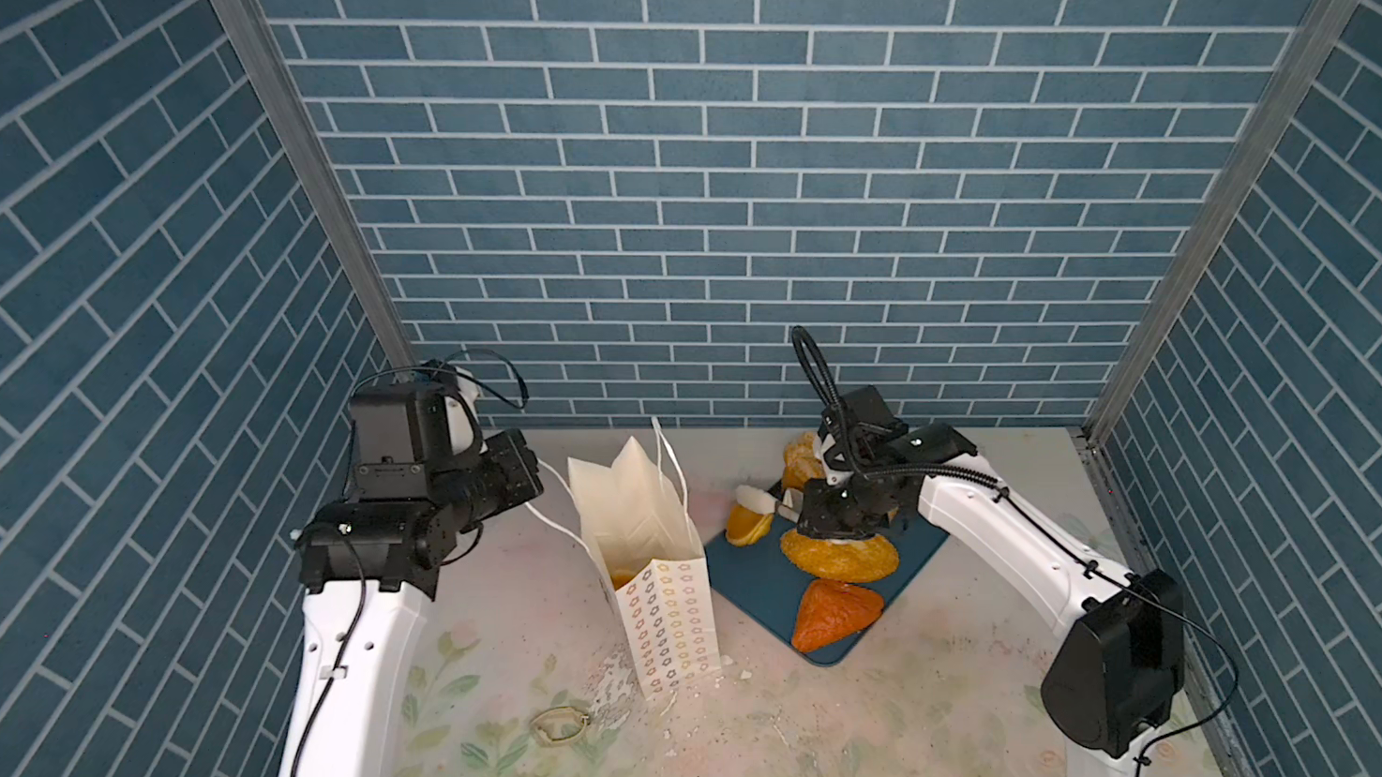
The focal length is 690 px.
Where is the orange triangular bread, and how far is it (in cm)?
(828, 612), 95.5 cm
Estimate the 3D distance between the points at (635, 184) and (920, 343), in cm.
51.3
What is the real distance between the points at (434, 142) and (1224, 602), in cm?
123.3
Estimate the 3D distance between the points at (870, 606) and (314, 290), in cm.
88.4
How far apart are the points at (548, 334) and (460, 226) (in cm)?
20.6
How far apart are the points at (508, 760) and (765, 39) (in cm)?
92.5
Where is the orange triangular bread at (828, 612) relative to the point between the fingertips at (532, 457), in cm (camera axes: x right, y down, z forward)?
34.0, 20.3, 22.9
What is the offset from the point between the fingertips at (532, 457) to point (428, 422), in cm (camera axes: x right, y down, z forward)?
-1.6, -1.7, -20.4
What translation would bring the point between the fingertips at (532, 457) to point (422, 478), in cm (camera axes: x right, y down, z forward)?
-1.3, 2.6, -22.0
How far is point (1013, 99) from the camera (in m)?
0.86
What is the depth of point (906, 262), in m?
1.02
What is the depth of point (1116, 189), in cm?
94.3
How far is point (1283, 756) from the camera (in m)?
0.85
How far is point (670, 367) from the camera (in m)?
1.18
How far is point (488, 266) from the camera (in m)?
1.04
